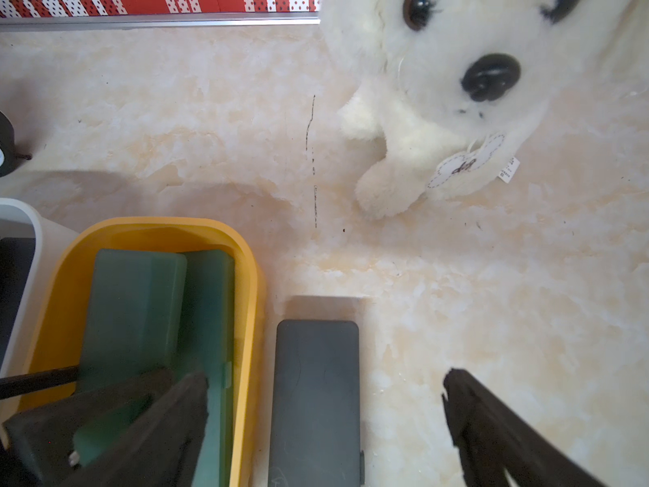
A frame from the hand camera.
Guess how far the spot at pixel (551, 375) is from the lens.
1. 22.8 cm 2. 13.0 cm 3. 40.2 cm
1
If you measured from the camera, how much farther would the spot at pixel (178, 110) be than the spot at pixel (181, 297)?
1. 24.8 cm 2. 11.8 cm 3. 8.2 cm 4. 17.1 cm
2
I need the actual distance from the spot at pixel (318, 317) to the spot at pixel (107, 96), not the on-screen one.
1. 36.0 cm 2. 72.3 cm 3. 145.2 cm
1
Is the spot at pixel (107, 96) in front of the spot at pixel (602, 175), as seen from the camera?
1. No 2. Yes
1
Depth of the spot at pixel (318, 317) from the viewer?
1. 52.2 cm 2. 25.2 cm 3. 107.9 cm
2
